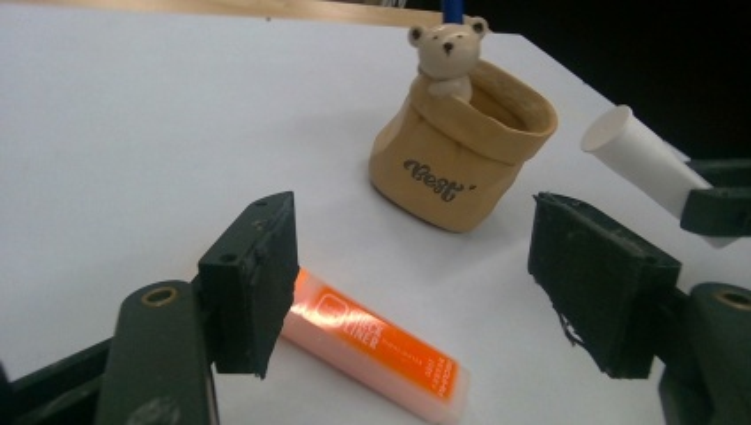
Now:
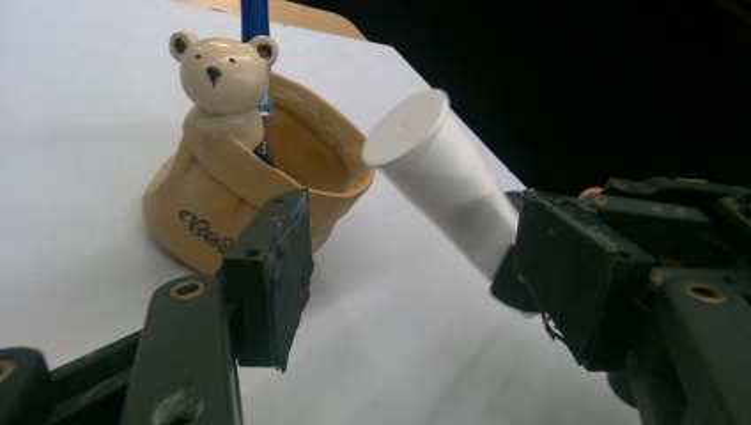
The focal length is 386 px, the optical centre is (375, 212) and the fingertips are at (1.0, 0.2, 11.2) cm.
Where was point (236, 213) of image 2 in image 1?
[455, 156]
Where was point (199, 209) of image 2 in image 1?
[422, 157]
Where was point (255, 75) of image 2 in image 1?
[473, 46]
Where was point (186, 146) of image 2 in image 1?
[414, 108]
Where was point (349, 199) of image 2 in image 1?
[541, 138]
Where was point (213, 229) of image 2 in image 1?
[432, 172]
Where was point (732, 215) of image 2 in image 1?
out of view
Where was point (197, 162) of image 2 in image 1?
[424, 119]
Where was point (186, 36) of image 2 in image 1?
[420, 27]
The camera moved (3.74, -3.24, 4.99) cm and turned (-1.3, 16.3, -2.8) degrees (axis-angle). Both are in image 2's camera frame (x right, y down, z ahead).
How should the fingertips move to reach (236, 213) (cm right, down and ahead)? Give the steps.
Match in image 1: (455, 156)
Lens distortion: small
With the camera's turn undone = (455, 156) rotated by (1.3, -16.3, 2.8) degrees = (347, 149)
Parallax in x = 347 − 236 = 111 px
Pixels from centre = 347 − 375 = -28 px
Depth = (focal length × move right − pixels from centre × move ahead) ÷ parallax = (386 × 3.74 − (-28) × 4.99) ÷ 111 = (1443.64 − (-139.72)) ÷ 111 = 1583.36 ÷ 111 = 14.3 cm
Right of the camera = (x − centre x) × depth ÷ focal length = (236 − 375) × 14.3 ÷ 386 = -5.1 cm
Down from the camera = (y − centre y) × depth ÷ focal length = (213 − 212) × 14.3 ÷ 386 = 0.0 cm
From the fingertips = (right, down, depth) − fingertips = (-5.1, 0.0, 14.3) − (1.0, 0.2, 11.2) = (-6.1, -0.2, 3.1) cm
Between the fingers? no
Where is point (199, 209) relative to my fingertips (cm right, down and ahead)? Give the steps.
Match in image 1: (422, 157)
Lens distortion: small
With the camera's turn undone = (422, 157) rotated by (1.3, -16.3, 2.8) degrees = (314, 147)
Parallax in x = 314 − 199 = 115 px
Pixels from centre = 314 − 375 = -61 px
Depth = (focal length × move right − pixels from centre × move ahead) ÷ parallax = (386 × 3.74 − (-61) × 4.99) ÷ 115 = (1443.64 − (-304.39)) ÷ 115 = 1748.03 ÷ 115 = 15.2 cm
Right of the camera = (x − centre x) × depth ÷ focal length = (199 − 375) × 15.2 ÷ 386 = -6.9 cm
Down from the camera = (y − centre y) × depth ÷ focal length = (209 − 212) × 15.2 ÷ 386 = -0.1 cm
From the fingertips = (right, down, depth) − fingertips = (-6.9, -0.1, 15.2) − (1.0, 0.2, 11.2) = (-7.9, -0.3, 4.0) cm
Between the fingers? no
